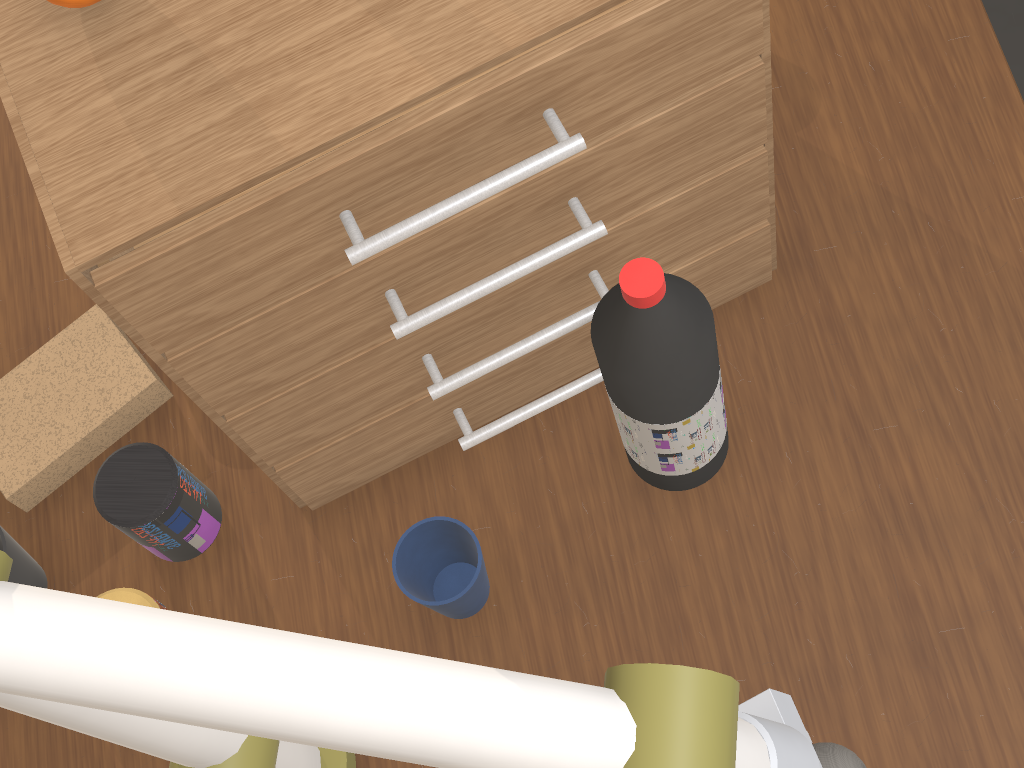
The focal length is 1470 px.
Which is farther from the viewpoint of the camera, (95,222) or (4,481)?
(4,481)

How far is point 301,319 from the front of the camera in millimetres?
1009

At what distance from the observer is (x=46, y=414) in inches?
52.15

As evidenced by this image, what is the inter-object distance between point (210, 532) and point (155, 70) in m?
0.481

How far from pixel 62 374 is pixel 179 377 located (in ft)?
1.176

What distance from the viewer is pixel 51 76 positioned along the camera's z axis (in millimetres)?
937

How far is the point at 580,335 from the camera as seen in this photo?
1214 millimetres

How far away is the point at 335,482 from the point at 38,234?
445 mm

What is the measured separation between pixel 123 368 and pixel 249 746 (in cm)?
44.5

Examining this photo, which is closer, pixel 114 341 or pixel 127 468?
pixel 127 468

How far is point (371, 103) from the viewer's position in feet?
2.901

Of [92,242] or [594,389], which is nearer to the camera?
[92,242]

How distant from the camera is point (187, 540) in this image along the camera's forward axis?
4.106 feet

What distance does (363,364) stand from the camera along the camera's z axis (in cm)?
109.9

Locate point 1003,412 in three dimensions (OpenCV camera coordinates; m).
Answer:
(0.406, 0.024, 1.210)

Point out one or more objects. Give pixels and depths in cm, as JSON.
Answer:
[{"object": "cup", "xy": [442, 567], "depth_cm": 123.7}, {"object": "box", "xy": [71, 405], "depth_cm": 132.4}]

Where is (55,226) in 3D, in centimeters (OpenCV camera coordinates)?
(-27.7, -9.6, 89.0)

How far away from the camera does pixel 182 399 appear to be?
1352mm
